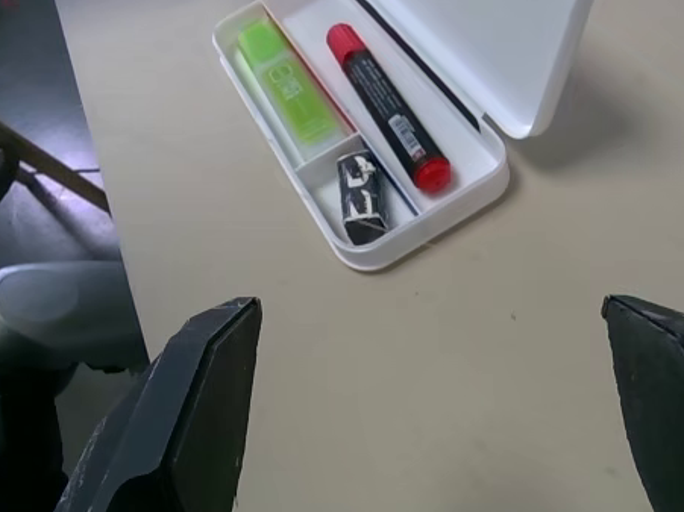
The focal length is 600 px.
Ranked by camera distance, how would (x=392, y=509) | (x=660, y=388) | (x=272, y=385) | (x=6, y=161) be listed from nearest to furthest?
(x=660, y=388) → (x=392, y=509) → (x=272, y=385) → (x=6, y=161)

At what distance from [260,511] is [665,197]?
0.20 metres

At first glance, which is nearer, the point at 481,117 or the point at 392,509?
the point at 392,509

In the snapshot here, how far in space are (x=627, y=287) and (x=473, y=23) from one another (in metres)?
0.13

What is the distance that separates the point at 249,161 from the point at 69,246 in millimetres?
1276

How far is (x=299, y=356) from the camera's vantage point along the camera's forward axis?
245mm

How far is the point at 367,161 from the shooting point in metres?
0.27

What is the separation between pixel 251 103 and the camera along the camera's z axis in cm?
31.7

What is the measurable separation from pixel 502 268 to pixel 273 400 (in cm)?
10.6

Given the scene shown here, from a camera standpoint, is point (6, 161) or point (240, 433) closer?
point (240, 433)

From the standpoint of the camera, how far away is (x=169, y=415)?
87mm

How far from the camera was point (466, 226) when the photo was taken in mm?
252

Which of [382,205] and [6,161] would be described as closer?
[382,205]

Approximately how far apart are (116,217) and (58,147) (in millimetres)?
1492

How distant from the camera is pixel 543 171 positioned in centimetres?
25.5

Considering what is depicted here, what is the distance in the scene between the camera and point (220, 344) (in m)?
0.10

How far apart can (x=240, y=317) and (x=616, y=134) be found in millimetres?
206

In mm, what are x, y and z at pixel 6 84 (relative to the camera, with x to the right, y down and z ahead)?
(-1013, -521, 1903)

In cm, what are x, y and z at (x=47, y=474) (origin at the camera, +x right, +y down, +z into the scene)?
(-20.2, 15.1, 41.7)

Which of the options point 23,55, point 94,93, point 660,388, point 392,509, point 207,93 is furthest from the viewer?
point 23,55

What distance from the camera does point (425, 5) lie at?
0.29m

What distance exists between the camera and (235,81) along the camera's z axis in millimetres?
334

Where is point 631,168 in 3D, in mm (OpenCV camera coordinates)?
(121, -37, 242)
